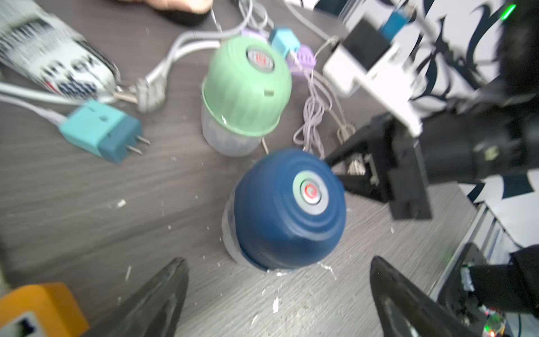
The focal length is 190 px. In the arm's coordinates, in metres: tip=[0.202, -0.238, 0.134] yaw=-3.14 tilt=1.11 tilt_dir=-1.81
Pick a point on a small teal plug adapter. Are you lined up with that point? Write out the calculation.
Small teal plug adapter: pixel (100, 129)
Going straight down, the gripper lands at: (222, 281)
Error right in the image: about -0.133 m
Error up in the image: about 0.105 m
Image right, in the arm's axes = (cos(yaw), sin(yaw)) = (cos(-3.14), sin(-3.14)) = (-1.000, -0.002)
Image up, in the arm's axes = (-sin(yaw), cos(yaw)) = (0.002, -1.000)
Move = error right * image right + error up * image up = -0.133 * (-1.000, -0.002) + 0.105 * (0.002, -1.000) = (0.133, -0.105) m
Target = tip + move = (0.202, -0.238) + (0.133, -0.105) = (0.335, -0.343) m
Length of the move = sqrt(0.133^2 + (-0.105)^2) = 0.169 m
Lined up (within 0.02 m)? 0.169 >= 0.02, so no
